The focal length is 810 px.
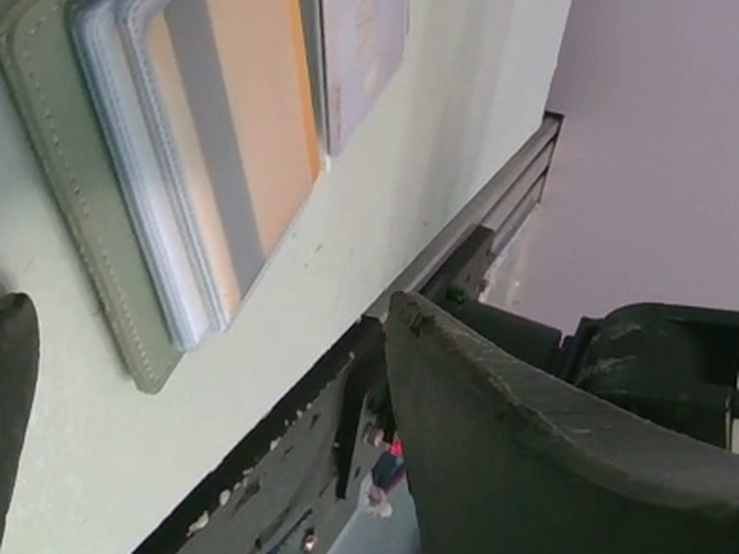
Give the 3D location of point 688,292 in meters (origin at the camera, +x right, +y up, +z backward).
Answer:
(0.252, -0.010, -0.718)

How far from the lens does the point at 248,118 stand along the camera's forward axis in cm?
17.7

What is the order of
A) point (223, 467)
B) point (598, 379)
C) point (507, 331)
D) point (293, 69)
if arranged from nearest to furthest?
1. point (293, 69)
2. point (223, 467)
3. point (598, 379)
4. point (507, 331)

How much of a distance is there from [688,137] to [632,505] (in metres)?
0.65

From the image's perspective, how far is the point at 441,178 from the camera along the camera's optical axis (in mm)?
404

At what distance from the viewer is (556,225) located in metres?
0.73

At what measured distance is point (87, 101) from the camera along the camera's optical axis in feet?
0.45

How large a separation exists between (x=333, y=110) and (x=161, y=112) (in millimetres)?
80

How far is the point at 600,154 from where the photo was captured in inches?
27.48

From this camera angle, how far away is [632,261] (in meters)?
0.72

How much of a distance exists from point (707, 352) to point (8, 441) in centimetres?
33.3

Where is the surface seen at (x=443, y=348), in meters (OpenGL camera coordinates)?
(0.010, -0.010, -0.118)

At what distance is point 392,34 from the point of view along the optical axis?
0.24 meters

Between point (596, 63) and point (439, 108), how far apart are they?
1.159 ft

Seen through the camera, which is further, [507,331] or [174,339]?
[507,331]

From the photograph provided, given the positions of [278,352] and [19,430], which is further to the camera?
[278,352]

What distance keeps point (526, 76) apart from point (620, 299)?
0.944 feet

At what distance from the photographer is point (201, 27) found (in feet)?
0.49

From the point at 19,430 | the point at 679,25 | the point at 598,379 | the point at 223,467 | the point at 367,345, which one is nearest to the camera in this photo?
the point at 19,430

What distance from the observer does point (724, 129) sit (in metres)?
0.66

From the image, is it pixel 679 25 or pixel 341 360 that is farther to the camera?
pixel 679 25

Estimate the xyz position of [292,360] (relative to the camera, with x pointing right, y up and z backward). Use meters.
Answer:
(-0.028, -0.029, -0.289)

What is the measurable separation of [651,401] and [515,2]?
205 mm
